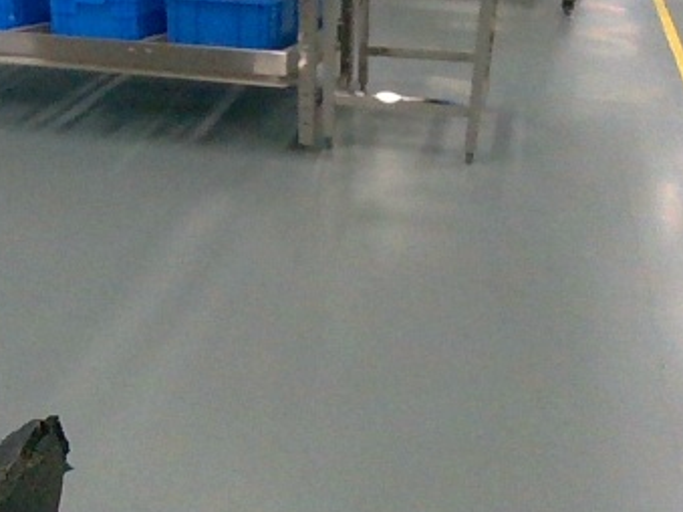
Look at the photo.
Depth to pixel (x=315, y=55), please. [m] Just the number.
2.534
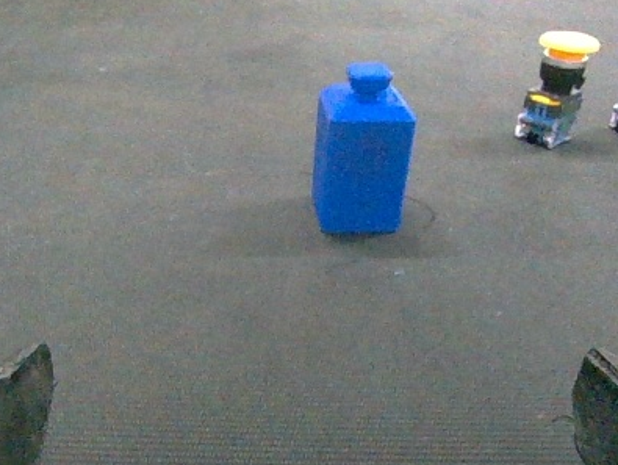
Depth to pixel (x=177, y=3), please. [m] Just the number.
0.871
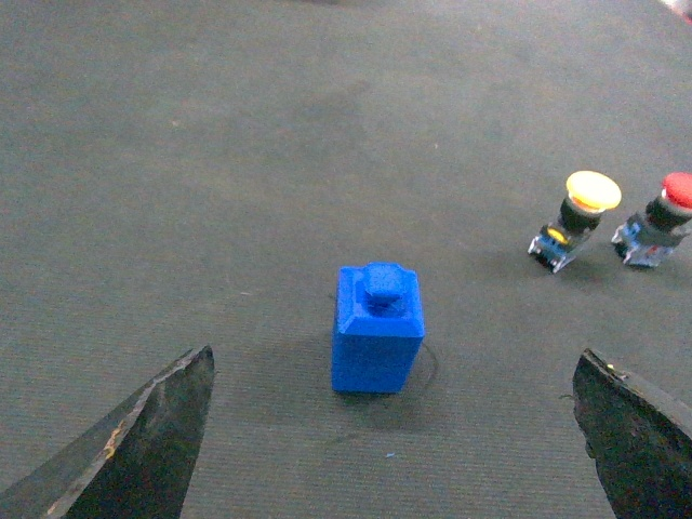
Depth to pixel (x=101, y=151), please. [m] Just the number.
0.418
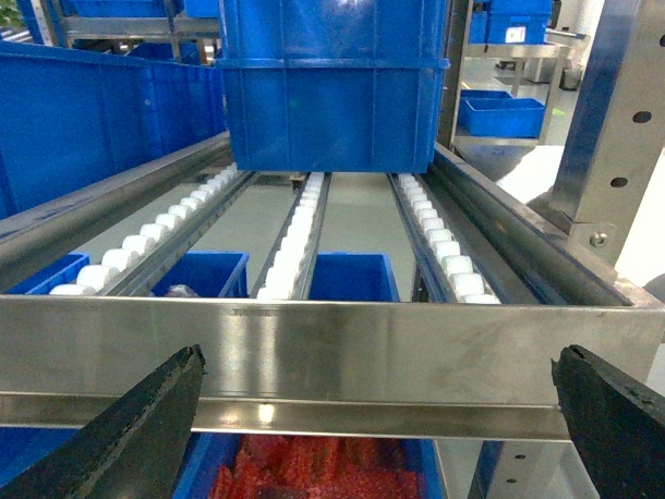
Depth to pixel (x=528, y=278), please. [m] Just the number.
0.385
